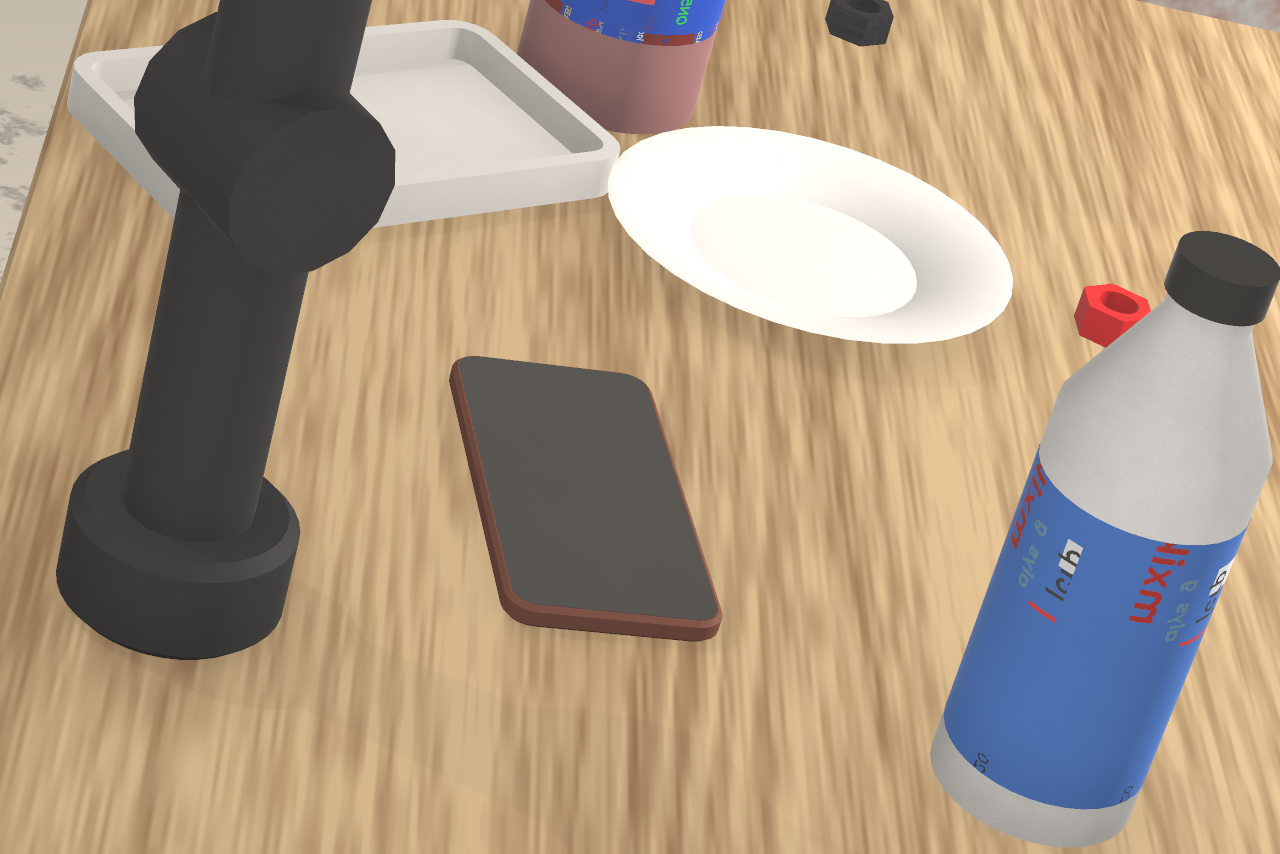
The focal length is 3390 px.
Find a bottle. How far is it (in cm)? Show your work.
Position in the image: (1115, 560)
Edges: (1005, 832), (1240, 239)
Size in pixels = sqrt((1240 - 1005)^2 + (832 - 239)^2) = 638 px
Actual size ≈ 19.4 cm
Depth = focal length * actual size / size in pixels = 3390 * 19.4 / 638 = 103.1 cm
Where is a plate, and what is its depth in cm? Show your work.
Position in the image: (810, 234)
Edges: (609, 177), (1011, 292)
Size in pixels = sqrt((1011 - 609)^2 + (292 - 177)^2) = 418 px
Actual size ≈ 15.9 cm
Depth = focal length * actual size / size in pixels = 3390 * 15.9 / 418 = 128.9 cm
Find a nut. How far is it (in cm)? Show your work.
Position in the image: (860, 21)
Edges: (827, 23), (891, 23)
Size in pixels = 891 - 827 = 64 px
Actual size ≈ 2.8 cm
Depth = focal length * actual size / size in pixels = 3390 * 2.8 / 64 = 148.3 cm
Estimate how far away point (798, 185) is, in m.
1.338
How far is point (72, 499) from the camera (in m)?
0.993
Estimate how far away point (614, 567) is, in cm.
107.5
